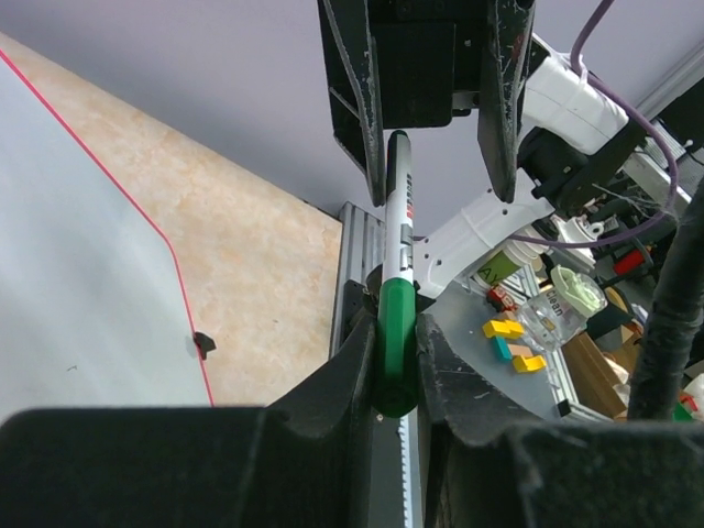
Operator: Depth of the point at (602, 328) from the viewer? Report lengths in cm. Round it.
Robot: 307 centimetres.
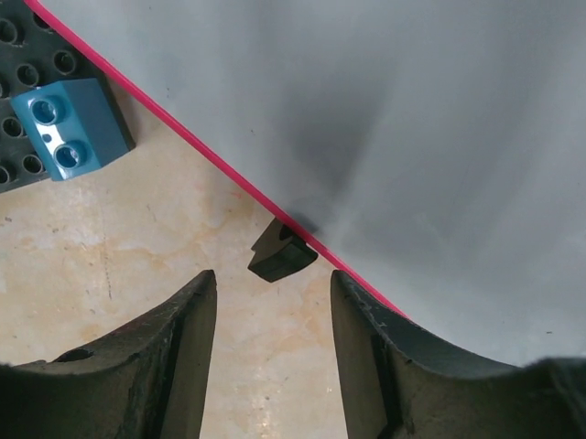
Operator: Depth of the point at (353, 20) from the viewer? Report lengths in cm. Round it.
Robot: 16 centimetres.
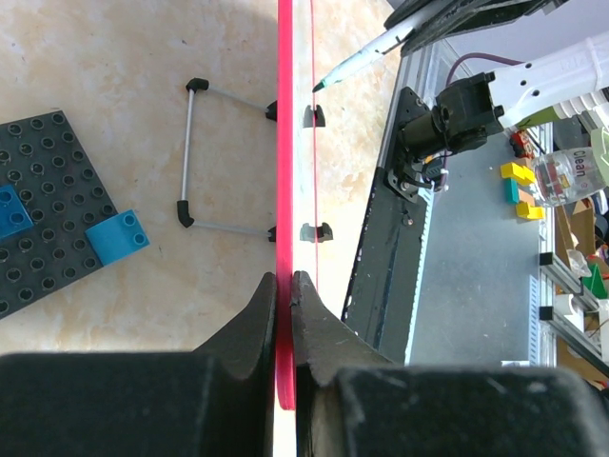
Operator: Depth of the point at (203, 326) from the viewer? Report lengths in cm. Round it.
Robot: 37 centimetres.
